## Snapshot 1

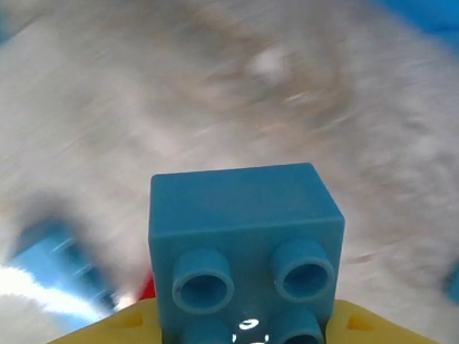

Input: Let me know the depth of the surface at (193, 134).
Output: About 9.7 inches
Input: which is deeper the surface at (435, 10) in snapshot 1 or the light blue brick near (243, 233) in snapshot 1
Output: The surface at (435, 10) in snapshot 1
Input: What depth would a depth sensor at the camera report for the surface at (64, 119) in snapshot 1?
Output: About 8.7 inches
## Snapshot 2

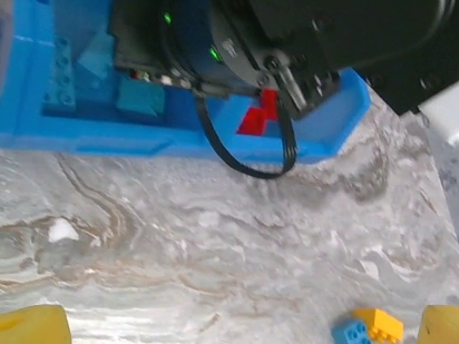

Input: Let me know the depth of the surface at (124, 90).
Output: About 14.7 inches
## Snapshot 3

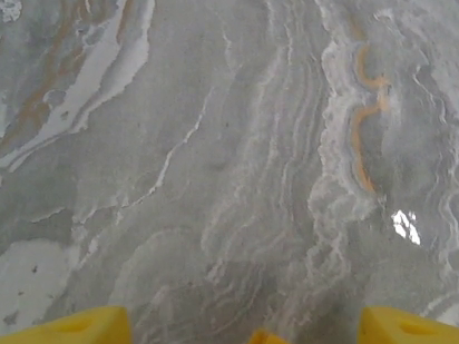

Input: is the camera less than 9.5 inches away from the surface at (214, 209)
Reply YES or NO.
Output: YES
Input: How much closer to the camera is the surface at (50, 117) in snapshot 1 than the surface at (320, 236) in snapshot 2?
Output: 10.7 inches
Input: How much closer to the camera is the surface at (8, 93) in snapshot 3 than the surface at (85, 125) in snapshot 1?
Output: 3.7 inches
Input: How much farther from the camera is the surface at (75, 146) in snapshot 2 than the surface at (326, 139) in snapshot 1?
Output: 1.6 inches
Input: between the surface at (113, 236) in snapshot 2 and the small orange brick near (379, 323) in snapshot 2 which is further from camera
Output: The small orange brick near (379, 323) in snapshot 2
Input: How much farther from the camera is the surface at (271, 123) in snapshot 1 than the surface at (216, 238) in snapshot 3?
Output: 5.5 inches
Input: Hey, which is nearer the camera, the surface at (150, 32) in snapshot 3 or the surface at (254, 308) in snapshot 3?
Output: The surface at (254, 308) in snapshot 3
